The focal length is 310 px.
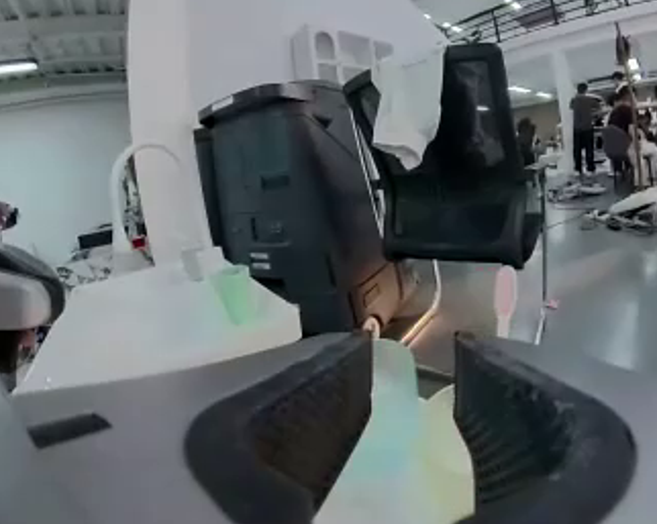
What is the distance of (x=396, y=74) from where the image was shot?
2.019 feet

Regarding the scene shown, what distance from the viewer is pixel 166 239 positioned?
4.027ft

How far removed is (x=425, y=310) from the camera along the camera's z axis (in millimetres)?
1385

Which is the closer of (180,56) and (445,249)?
(445,249)

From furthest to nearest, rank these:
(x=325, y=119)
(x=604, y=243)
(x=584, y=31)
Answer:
1. (x=584, y=31)
2. (x=604, y=243)
3. (x=325, y=119)

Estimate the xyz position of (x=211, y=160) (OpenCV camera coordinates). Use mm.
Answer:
(-507, -406, 1265)

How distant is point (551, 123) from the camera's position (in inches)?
173.06

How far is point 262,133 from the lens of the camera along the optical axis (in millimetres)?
1029

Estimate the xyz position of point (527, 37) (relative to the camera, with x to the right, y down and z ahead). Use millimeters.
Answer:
(3370, -3874, 3700)

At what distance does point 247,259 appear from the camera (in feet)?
4.01

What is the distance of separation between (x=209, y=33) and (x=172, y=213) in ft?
4.90

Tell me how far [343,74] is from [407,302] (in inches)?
76.17

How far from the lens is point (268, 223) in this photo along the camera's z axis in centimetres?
111.3

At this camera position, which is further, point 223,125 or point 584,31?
point 584,31

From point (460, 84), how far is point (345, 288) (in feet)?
2.52

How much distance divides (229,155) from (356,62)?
185.1 centimetres

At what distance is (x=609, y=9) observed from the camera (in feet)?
8.05
